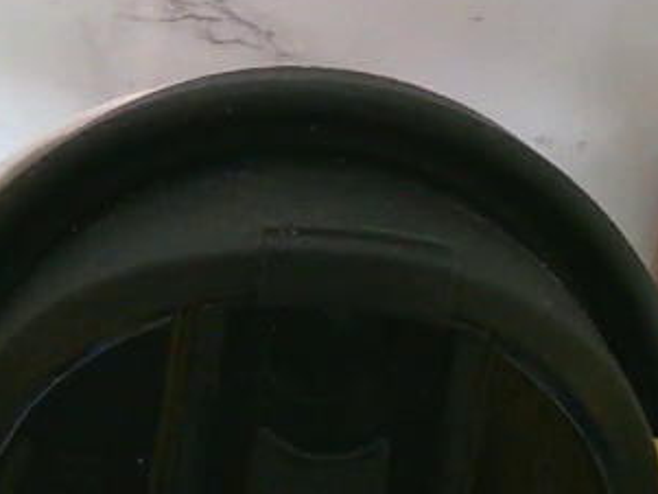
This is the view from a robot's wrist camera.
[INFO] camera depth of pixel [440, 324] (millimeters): 74
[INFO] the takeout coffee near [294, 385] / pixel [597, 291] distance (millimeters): 37
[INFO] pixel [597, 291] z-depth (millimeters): 94
